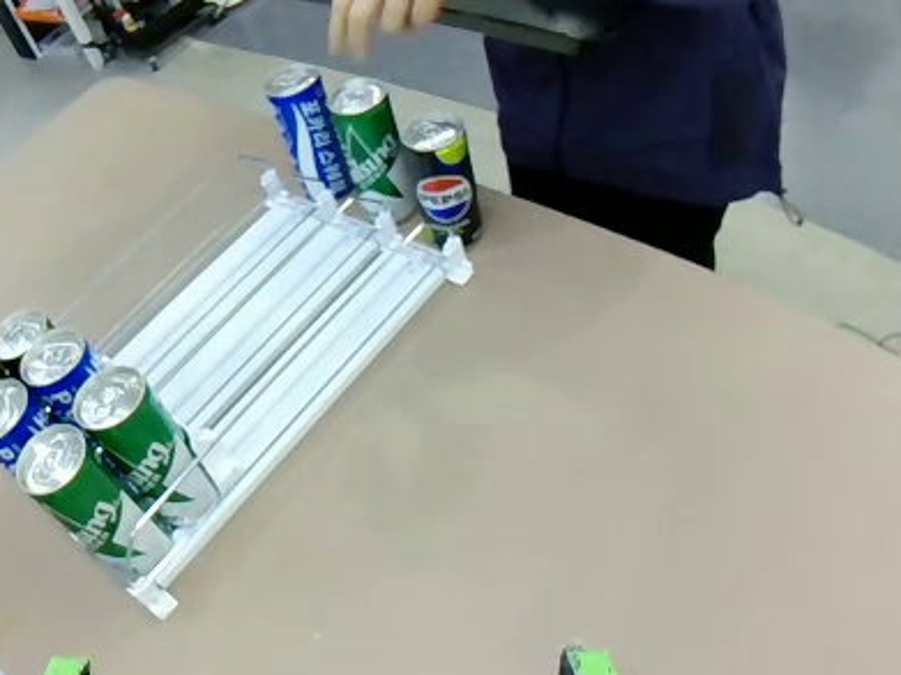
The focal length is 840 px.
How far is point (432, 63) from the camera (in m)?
2.523
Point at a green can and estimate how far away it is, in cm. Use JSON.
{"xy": [362, 116], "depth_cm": 66.3}
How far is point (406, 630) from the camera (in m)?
0.534
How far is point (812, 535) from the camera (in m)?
0.490
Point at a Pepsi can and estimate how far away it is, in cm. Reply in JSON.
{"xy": [434, 139], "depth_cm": 63.5}
